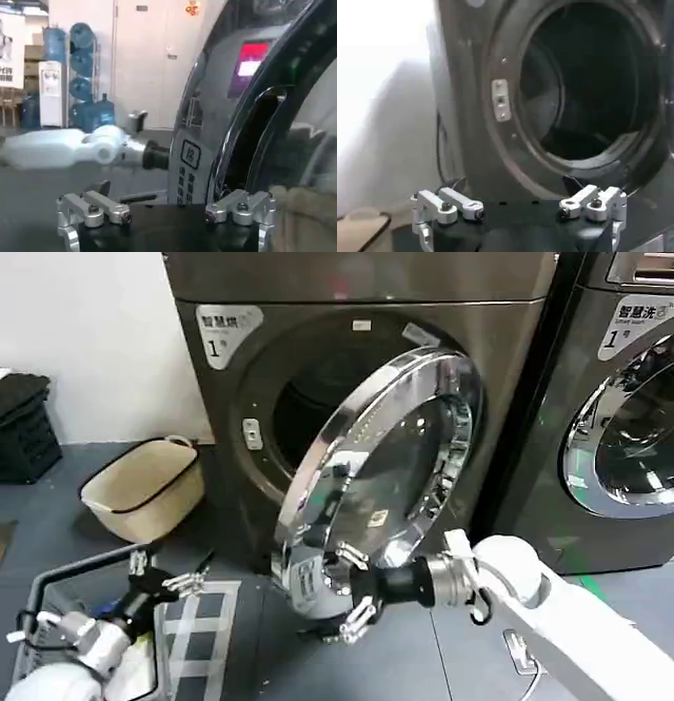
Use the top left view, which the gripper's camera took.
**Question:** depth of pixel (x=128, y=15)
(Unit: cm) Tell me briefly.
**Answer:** Measured from the camera, pixel (x=128, y=15) is 333.5 cm away.

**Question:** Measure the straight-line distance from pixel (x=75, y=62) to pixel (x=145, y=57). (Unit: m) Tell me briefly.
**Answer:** Pixel (x=75, y=62) and pixel (x=145, y=57) sit about 1.051 m from each other.

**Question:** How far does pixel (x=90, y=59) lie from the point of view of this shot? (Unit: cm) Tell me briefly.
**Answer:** From the viewpoint of this photo, pixel (x=90, y=59) is 333.5 cm away.

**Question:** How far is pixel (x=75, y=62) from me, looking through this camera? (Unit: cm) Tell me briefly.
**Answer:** The range from the camera to pixel (x=75, y=62) is 331.3 cm.

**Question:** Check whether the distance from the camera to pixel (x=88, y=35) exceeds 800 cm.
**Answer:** No

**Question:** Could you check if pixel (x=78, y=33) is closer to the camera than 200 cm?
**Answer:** No

